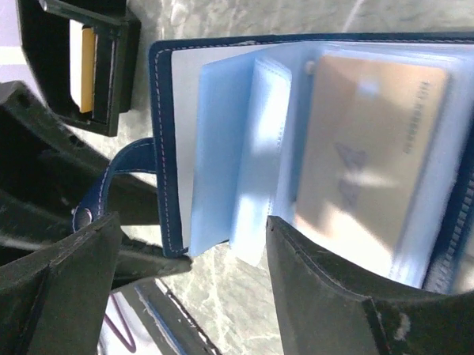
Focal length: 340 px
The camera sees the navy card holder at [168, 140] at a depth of 5.8 in.
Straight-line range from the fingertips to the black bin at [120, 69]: 8.2 in.
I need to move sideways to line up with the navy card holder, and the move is 0.4 in left.
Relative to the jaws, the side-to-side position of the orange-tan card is 3.9 in left.
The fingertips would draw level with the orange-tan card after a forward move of 7.5 in.
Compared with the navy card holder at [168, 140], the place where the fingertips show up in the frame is lower.
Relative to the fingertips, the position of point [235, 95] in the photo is higher.
